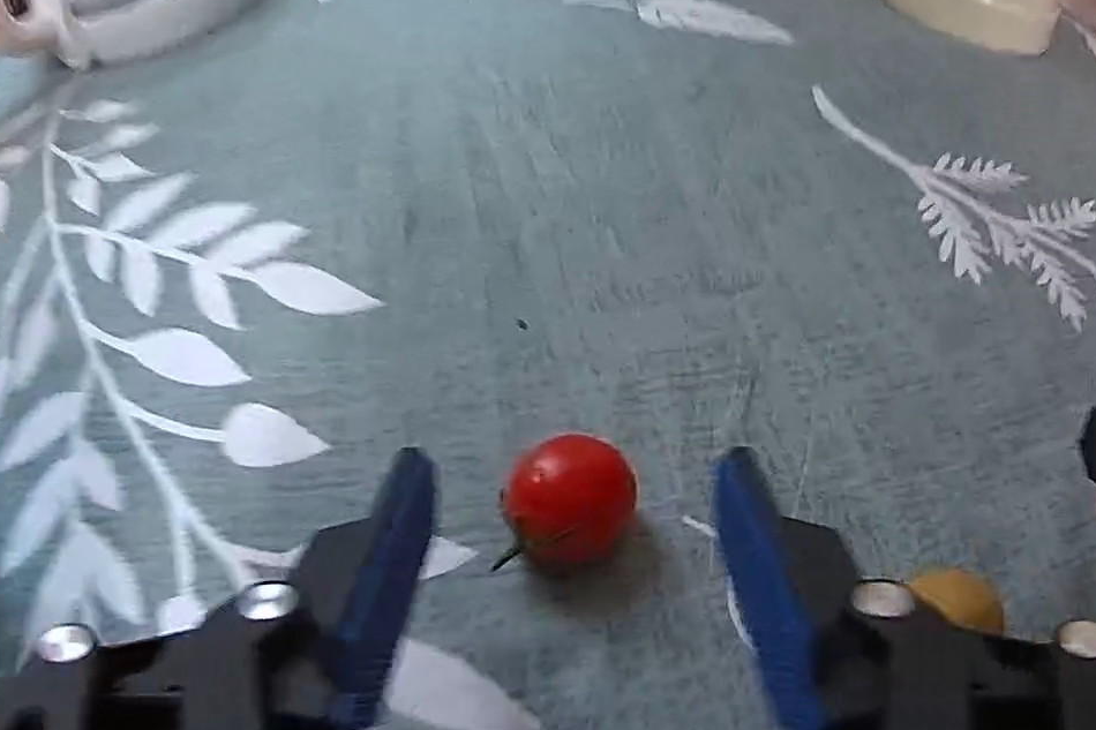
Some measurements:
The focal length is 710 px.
Edge to edge, how wide is the red tomato @ (567, 503)?
=> 2.7 centimetres
